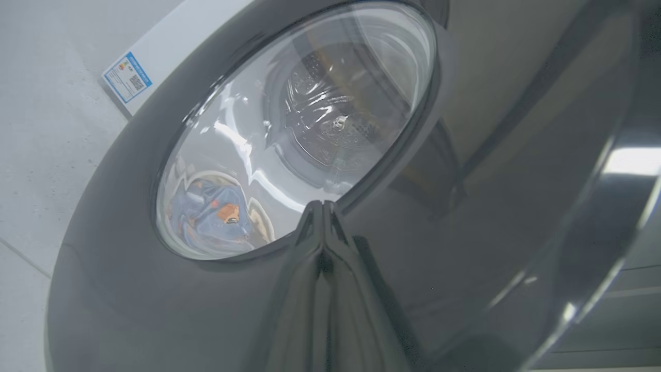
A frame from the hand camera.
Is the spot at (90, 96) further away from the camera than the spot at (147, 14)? yes
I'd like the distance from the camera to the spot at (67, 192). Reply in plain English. The spot at (67, 192) sits about 0.468 m away.
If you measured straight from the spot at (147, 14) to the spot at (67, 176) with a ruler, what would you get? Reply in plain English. I'd say 0.348 m.
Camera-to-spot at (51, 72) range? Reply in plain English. Approximately 0.480 m.
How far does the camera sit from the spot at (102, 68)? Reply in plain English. It's about 0.533 m away.
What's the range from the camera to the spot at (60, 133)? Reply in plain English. Maybe 0.477 m.
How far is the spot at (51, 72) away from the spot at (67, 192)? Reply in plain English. approx 0.253 m
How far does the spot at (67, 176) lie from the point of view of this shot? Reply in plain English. The depth is 0.474 m.
